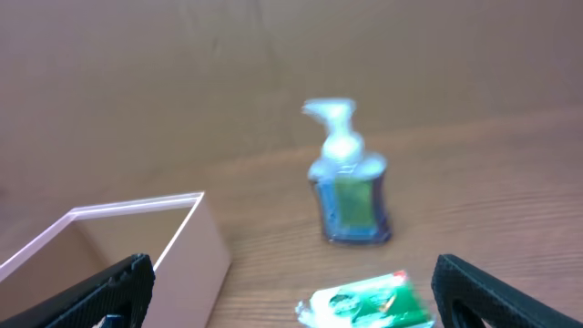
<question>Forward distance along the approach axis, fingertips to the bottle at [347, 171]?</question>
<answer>About 20.1 centimeters, forward only.</answer>
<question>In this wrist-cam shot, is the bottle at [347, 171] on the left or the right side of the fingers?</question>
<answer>Going by the photo, right.</answer>
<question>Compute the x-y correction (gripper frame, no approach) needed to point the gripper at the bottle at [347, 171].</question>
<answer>Move 5.9 centimeters to the right and 6.3 centimeters down.</answer>
